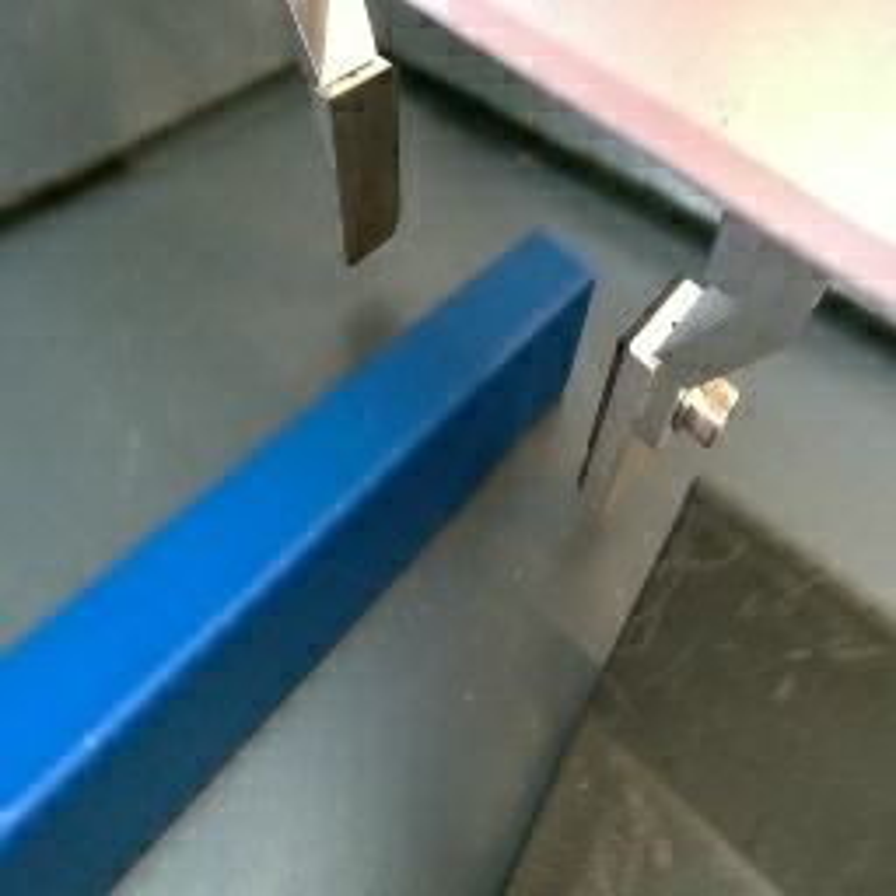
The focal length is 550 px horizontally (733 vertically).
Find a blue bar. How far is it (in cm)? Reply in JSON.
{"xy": [117, 712], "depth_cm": 7.7}
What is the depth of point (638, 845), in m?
0.10
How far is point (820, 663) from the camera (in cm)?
9.1
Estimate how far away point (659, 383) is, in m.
0.11
